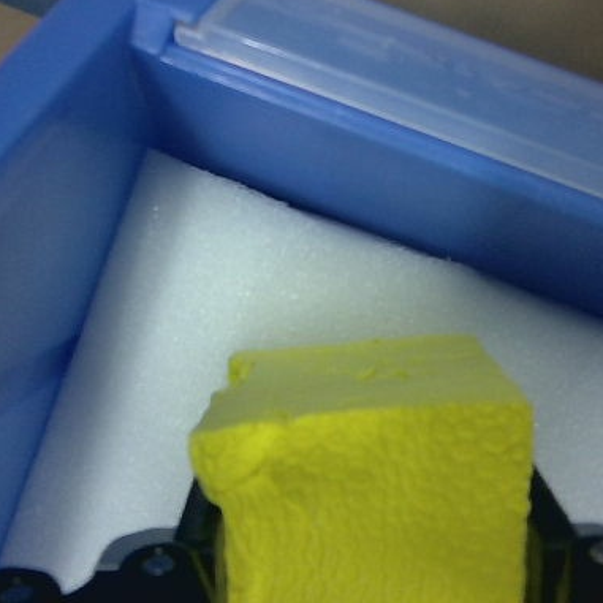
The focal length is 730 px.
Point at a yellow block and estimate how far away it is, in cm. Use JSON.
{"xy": [364, 467], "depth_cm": 12.4}
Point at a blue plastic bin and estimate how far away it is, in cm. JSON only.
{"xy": [420, 135], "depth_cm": 14.4}
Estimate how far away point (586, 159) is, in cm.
14.7
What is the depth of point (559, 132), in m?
0.150
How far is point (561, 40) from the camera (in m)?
0.211
